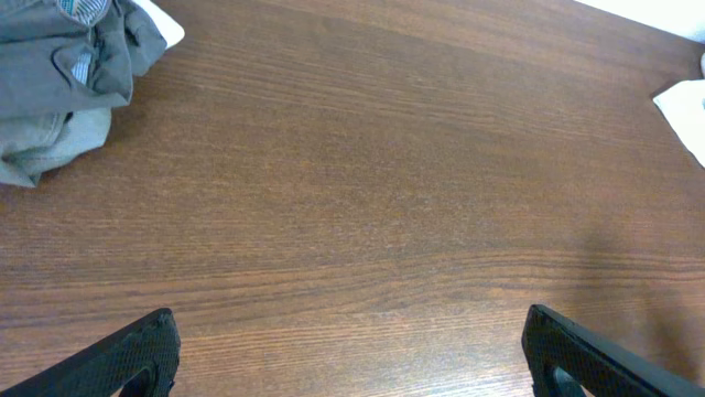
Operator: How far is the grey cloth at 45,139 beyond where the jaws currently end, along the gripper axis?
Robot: Roughly 12.2 centimeters.
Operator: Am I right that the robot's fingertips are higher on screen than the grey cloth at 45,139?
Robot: No.
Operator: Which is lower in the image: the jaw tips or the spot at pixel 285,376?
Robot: In the image, the spot at pixel 285,376 appears lower than the jaw tips.
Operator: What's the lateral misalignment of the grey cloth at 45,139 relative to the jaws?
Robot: Looks like 17.2 centimeters left.
